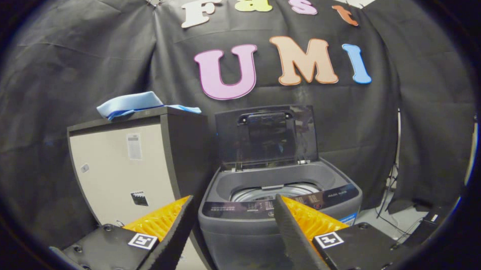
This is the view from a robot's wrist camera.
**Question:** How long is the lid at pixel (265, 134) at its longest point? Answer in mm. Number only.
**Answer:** 340

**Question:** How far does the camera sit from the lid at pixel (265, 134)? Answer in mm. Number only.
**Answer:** 549

